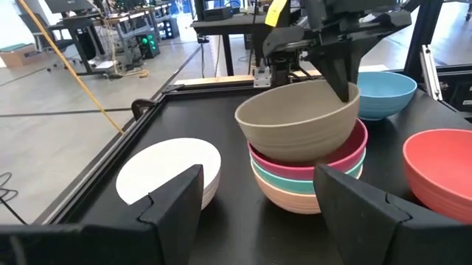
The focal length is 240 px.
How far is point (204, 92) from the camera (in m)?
0.723
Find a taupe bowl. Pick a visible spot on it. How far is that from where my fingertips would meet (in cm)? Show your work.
Where the fingertips would meet: at (260, 176), depth ≈ 11.0 cm
Taupe bowl: at (292, 111), depth ≈ 37.0 cm
Forward = object depth - fingertip depth = 37.0 - 11.0 = 26.0 cm
Right of the fingertips ≈ 7.4 cm
Down from the fingertips ≈ -5.5 cm
Distance = √(forward² + right² + down²) = √(26.0² + 7.4² + (-5.5)²) = 27.6 cm
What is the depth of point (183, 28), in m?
5.357
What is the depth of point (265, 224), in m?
0.333
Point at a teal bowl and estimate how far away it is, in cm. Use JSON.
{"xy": [300, 187], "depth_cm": 26.7}
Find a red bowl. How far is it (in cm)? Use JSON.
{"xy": [436, 148], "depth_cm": 35.0}
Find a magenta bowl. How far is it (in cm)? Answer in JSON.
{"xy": [289, 171], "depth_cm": 26.2}
